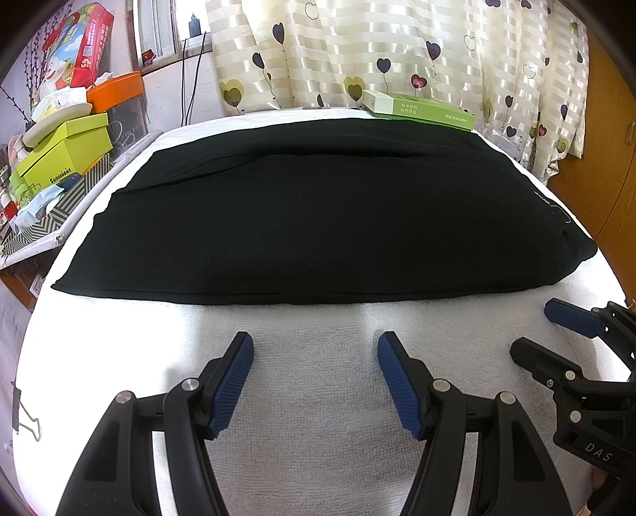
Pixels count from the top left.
What's the z-distance of the surface at [152, 262] from the camera?
1: 0.150 m 2: 0.074 m
=> 1
distance from camera to the surface at [483, 282]?
1: 0.134 m 2: 0.070 m 3: 0.254 m
=> 1
distance the surface at [176, 277] and the surface at [210, 192]
1: 0.098 m 2: 0.206 m 3: 0.432 m
=> 1
Range to the surface at [227, 316]?
1: 0.128 m 2: 0.072 m
=> 1
Distance of the surface at [353, 133] from camera < 0.6 m?
1: Yes 2: No
=> 1
how far between the surface at [374, 388] and the surface at [483, 282]
1: 0.191 m 2: 0.357 m 3: 0.102 m
=> 3
